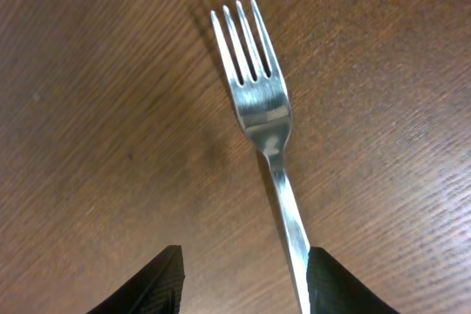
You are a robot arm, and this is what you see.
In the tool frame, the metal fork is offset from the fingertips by 0.009 m to the right, 0.041 m up and 0.064 m forward.
